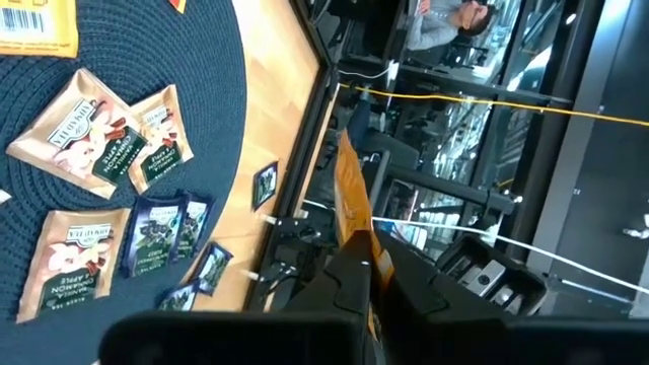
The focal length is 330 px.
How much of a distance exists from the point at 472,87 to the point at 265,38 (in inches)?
117.25

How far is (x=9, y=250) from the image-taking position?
0.199 meters

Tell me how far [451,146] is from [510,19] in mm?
1345

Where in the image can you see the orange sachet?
(352, 208)

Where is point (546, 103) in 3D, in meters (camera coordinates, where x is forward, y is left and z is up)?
(3.003, -2.020, 0.757)

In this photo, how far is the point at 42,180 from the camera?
20.4 centimetres

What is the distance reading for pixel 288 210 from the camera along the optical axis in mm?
652

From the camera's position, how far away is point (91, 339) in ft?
0.920

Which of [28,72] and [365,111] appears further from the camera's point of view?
[365,111]

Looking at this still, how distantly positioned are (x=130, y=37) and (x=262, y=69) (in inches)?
8.05

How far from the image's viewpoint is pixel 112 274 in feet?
0.915

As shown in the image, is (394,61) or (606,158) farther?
(606,158)

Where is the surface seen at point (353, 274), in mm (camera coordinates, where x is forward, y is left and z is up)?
(72, -6, -19)

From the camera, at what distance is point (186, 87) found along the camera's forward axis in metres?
0.302

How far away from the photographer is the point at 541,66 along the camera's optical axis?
3119 mm

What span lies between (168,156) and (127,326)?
29.9cm

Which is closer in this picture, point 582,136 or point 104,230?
point 104,230

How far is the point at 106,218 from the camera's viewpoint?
256mm
